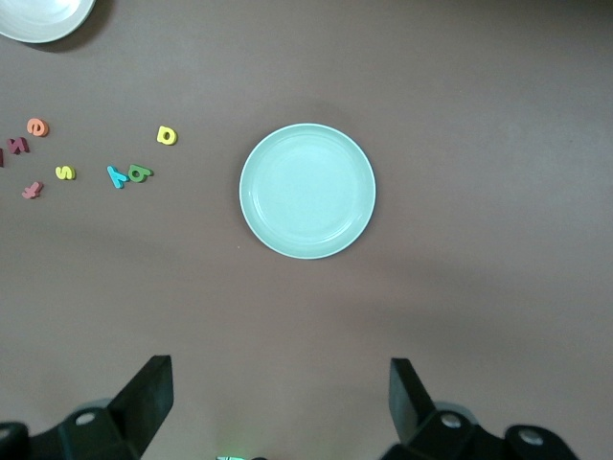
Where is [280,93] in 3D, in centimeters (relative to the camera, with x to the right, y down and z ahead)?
(-4.2, -20.1, 53.7)

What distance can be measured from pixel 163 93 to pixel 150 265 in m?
0.269

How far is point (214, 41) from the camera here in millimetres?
524

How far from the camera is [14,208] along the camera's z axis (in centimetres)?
58.5

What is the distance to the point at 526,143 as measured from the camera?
54.4 cm

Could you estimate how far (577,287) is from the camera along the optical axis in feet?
1.930

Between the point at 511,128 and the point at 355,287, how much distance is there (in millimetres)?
334

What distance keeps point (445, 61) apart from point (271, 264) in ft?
1.295

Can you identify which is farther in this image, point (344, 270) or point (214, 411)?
point (214, 411)

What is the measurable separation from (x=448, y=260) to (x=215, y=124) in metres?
0.416

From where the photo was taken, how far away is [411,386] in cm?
12.3

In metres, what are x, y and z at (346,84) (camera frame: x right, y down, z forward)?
(0.054, -0.211, 0.533)

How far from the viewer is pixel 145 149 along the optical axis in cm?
56.0

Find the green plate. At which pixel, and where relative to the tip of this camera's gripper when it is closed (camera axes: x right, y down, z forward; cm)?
(306, 190), offset (0.8, -12.2, 39.7)

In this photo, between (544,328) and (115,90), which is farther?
(544,328)

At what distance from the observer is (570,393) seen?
2.060ft

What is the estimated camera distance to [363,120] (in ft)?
1.781
